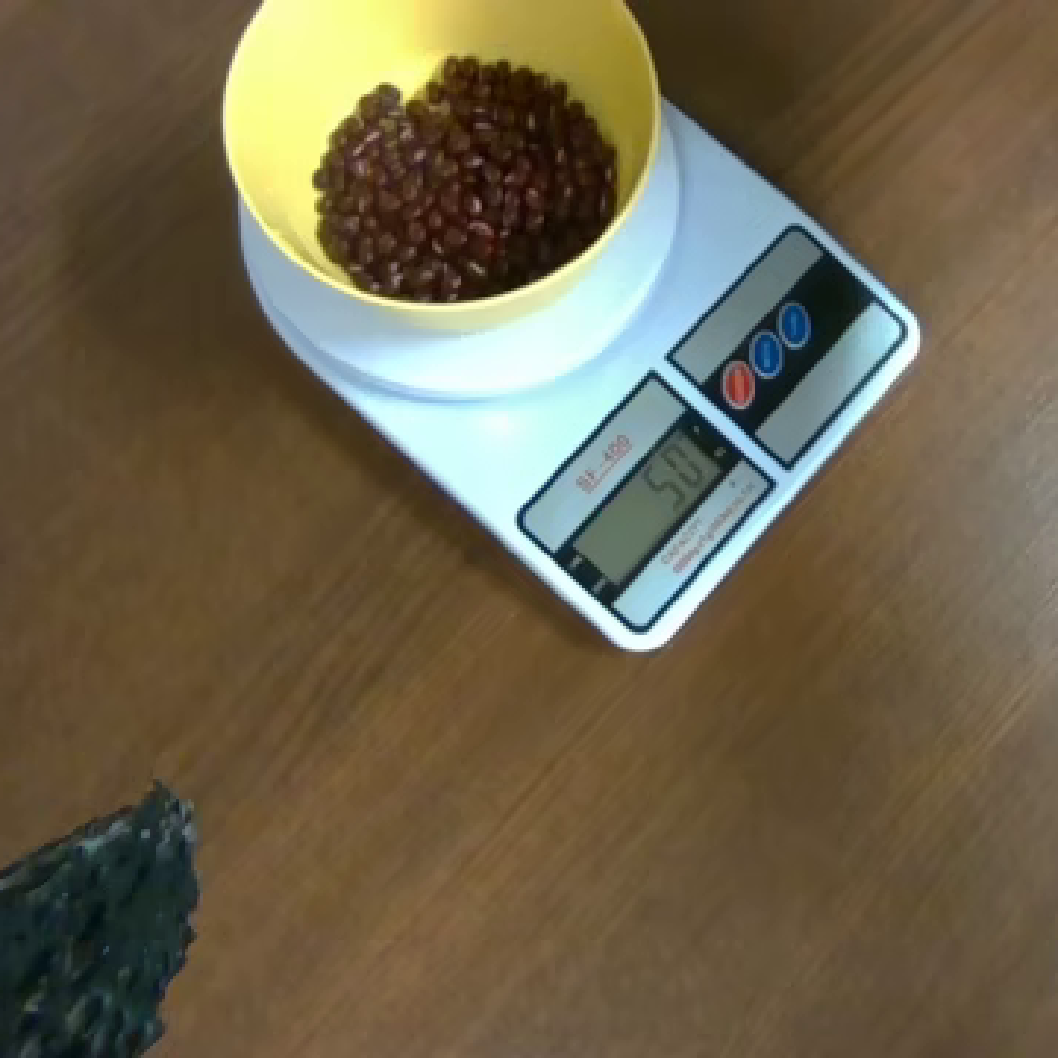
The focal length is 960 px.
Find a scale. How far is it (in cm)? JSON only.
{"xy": [627, 424], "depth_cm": 31.1}
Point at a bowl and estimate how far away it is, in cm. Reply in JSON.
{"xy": [327, 48], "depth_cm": 28.5}
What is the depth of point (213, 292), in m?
0.337
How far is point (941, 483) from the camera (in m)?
0.335
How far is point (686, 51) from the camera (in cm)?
36.5
